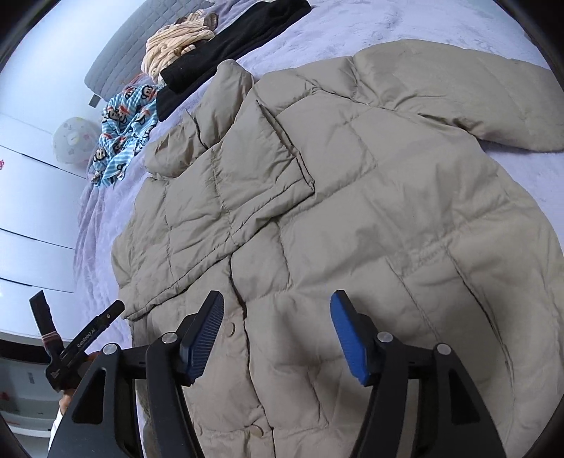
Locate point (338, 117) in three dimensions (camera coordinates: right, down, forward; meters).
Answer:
(0.056, -0.111, 0.168)

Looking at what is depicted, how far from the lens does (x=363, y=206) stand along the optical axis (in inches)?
5.53

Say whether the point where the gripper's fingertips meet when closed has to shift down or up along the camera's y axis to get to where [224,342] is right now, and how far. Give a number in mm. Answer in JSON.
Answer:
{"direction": "down", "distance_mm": 60}

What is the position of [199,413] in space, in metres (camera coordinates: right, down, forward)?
(-0.084, 0.192, 0.168)

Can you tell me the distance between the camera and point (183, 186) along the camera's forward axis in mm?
269

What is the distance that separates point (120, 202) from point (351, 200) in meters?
0.587

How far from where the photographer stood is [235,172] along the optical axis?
0.722 ft

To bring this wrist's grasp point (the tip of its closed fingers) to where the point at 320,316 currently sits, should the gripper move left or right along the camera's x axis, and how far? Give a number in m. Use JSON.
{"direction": "right", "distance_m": 0.029}

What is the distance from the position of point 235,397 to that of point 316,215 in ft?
0.573

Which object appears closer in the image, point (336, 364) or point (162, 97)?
point (336, 364)

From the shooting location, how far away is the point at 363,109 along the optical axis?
0.494 feet

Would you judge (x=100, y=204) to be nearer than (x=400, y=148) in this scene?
No

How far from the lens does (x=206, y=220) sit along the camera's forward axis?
0.229 meters

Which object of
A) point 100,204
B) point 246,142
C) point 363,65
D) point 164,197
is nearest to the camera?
point 363,65

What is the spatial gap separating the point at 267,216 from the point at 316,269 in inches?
2.65

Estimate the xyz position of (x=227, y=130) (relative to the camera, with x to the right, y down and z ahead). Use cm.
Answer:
(-6.6, -14.9, 26.4)

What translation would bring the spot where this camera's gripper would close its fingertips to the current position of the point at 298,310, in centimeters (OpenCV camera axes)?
(1.5, 1.4, 1.9)

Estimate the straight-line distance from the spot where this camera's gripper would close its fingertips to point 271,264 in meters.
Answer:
0.055

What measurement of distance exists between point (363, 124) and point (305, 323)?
0.162 meters

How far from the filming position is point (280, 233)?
0.605 feet

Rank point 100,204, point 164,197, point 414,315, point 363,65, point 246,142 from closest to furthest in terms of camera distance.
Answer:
point 414,315, point 363,65, point 246,142, point 164,197, point 100,204

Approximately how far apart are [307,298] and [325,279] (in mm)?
19

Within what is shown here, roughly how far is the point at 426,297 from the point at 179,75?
630mm

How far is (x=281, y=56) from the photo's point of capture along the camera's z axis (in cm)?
28.2

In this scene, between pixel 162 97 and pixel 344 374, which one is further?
pixel 162 97

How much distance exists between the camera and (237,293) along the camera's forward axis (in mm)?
198

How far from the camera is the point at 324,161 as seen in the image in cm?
16.8
